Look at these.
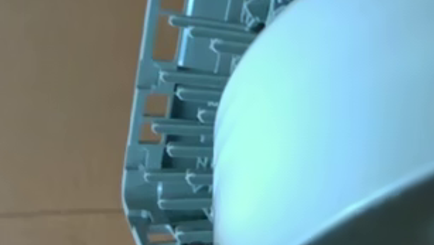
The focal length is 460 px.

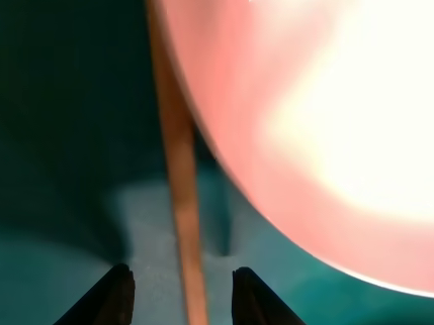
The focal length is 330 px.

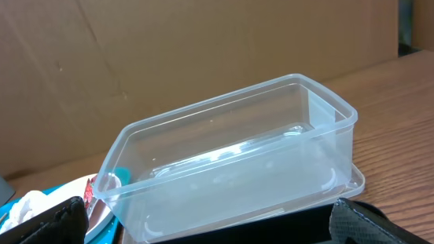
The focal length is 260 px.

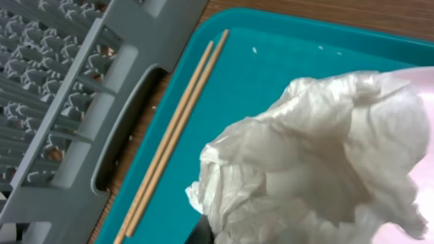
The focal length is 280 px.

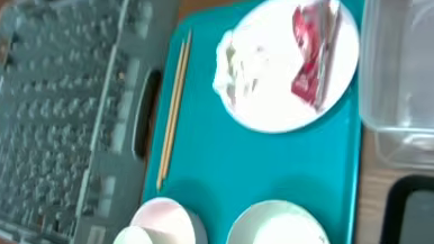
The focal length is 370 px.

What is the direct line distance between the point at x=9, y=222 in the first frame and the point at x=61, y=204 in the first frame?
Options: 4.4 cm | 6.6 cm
6.6 cm
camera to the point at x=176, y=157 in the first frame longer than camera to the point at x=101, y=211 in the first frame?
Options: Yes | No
No
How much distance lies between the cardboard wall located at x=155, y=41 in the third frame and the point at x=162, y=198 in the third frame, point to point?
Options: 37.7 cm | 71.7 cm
37.7 cm
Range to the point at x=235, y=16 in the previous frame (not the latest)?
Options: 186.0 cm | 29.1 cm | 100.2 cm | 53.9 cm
29.1 cm
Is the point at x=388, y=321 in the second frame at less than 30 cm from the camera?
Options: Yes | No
Yes
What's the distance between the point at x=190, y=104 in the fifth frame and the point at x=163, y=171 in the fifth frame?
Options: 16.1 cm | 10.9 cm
10.9 cm
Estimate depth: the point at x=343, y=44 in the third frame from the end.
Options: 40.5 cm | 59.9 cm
59.9 cm
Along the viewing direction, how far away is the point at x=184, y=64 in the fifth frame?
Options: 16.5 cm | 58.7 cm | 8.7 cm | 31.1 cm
58.7 cm
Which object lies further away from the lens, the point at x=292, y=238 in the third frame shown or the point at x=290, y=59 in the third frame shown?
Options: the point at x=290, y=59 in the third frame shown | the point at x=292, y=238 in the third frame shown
the point at x=290, y=59 in the third frame shown
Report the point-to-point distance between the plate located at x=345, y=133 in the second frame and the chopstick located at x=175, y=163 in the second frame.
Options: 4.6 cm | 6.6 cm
4.6 cm
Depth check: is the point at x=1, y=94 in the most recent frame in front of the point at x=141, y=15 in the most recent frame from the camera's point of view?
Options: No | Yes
No
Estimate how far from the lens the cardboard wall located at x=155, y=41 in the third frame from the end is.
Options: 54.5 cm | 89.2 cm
54.5 cm
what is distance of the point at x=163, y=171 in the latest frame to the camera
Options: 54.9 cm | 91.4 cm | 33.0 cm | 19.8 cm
54.9 cm
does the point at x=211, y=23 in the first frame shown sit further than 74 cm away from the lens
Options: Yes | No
No
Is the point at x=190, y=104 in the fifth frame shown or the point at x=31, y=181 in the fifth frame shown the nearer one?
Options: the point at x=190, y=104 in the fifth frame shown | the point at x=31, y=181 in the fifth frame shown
the point at x=190, y=104 in the fifth frame shown
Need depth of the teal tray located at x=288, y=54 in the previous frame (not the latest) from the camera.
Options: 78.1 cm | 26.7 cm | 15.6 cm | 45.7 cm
26.7 cm
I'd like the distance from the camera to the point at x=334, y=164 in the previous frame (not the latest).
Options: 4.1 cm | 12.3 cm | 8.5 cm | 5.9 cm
12.3 cm
